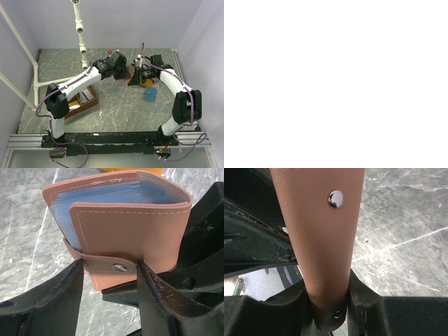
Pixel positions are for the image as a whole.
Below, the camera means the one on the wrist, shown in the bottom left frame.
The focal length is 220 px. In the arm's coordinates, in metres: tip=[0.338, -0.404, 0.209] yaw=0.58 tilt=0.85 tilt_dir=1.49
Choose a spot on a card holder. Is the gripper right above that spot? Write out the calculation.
Card holder: pixel (127, 231)
Spot straight below the gripper: (109, 265)
Gap right in the picture ≈ -0.006 m (measured in the arm's xy plane; from this camera angle, the point appears right of the landing spot)
Gap up in the picture ≈ 0.029 m
Picture right, in the arm's axes = (cos(yaw), sin(yaw)) = (cos(0.58), sin(0.58)) = (0.836, 0.548)
Picture up, in the arm's axes = (-sin(yaw), cos(yaw)) = (-0.548, 0.836)
Move = gap right × picture right + gap up × picture up = -0.006 × (0.836, 0.548) + 0.029 × (-0.548, 0.836) = (-0.021, 0.021) m
Goal = tip + move = (0.338, -0.404) + (-0.021, 0.021) = (0.317, -0.383) m
Length of the move = √((-0.021)² + 0.021²) = 0.030 m
Lined up (within 0.02 m)? 0.030 ≥ 0.02, so no
